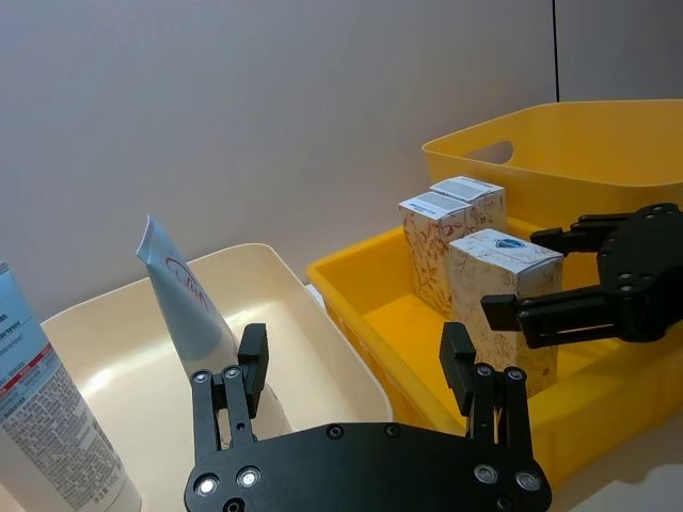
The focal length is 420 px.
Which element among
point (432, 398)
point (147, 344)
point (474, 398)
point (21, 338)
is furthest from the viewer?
point (147, 344)

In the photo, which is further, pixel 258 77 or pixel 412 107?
pixel 412 107

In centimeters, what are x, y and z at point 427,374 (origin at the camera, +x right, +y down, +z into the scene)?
(6.7, 9.0, 32.3)

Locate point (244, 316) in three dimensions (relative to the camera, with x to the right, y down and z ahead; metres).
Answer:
(-0.108, 0.066, 0.478)

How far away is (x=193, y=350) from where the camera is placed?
21.7cm

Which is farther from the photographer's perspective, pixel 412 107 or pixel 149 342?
pixel 412 107

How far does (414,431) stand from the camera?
123 millimetres

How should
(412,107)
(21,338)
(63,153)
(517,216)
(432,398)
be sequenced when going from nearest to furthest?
1. (432,398)
2. (21,338)
3. (517,216)
4. (63,153)
5. (412,107)

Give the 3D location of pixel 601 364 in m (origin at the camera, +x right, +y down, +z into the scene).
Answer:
(0.123, 0.050, 0.196)

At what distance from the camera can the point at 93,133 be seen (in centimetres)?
39.1

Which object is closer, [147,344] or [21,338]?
[21,338]

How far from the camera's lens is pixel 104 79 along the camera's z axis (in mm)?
380

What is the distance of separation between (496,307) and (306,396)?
18.3 centimetres

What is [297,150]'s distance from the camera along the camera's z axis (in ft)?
1.523

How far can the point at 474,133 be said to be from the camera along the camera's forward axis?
20.19 inches

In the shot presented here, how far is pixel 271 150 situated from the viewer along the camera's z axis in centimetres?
45.4

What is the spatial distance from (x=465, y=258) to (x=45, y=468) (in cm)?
26.8

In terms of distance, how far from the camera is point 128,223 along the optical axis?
0.427 m

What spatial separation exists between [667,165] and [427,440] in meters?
0.455

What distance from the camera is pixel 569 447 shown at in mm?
206

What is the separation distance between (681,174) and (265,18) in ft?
1.444

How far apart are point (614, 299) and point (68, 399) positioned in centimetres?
29.8

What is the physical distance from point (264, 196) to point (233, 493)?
388mm
